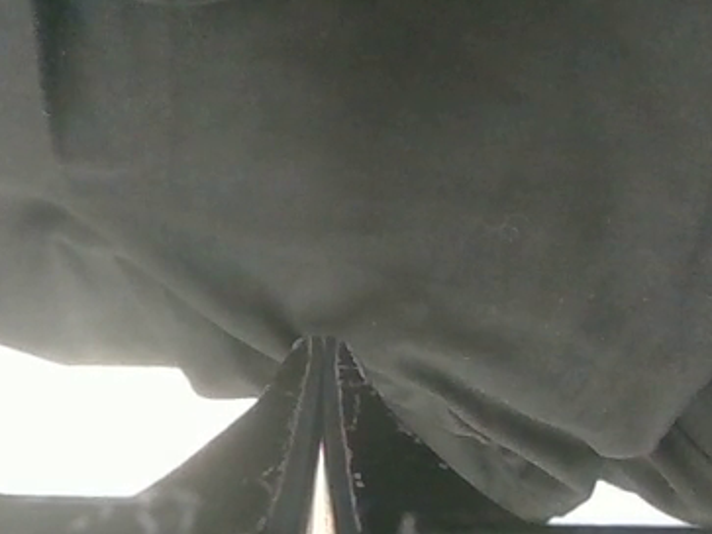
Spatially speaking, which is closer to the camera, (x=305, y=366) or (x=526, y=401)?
(x=305, y=366)

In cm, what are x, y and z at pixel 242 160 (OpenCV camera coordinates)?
(-2.4, -2.2, 15.7)

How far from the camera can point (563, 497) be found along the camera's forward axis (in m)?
0.21

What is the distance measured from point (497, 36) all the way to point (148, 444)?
213mm

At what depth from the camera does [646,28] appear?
11.6cm

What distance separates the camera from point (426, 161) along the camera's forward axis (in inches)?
5.81

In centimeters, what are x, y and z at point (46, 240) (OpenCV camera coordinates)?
(-7.9, -0.7, 19.2)

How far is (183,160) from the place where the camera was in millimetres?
159

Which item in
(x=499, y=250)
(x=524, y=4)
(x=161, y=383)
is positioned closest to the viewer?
(x=524, y=4)

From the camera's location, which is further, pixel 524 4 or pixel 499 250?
pixel 499 250

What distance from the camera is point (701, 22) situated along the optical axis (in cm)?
11.2

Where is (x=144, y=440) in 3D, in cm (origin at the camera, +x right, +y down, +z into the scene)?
(-7.8, 6.4, 27.9)

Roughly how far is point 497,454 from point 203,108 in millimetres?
124

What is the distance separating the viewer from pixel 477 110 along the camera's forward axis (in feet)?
0.45

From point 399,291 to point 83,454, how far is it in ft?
0.63

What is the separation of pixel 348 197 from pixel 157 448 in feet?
0.54

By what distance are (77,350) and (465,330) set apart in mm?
113

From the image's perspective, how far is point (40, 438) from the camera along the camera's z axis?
0.30m

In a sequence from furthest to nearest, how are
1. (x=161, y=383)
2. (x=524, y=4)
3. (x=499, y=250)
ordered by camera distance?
(x=161, y=383), (x=499, y=250), (x=524, y=4)

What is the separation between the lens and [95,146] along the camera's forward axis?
159mm

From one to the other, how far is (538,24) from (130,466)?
0.25m

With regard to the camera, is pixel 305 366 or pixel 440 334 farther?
pixel 440 334

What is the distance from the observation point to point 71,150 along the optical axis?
16.0 cm
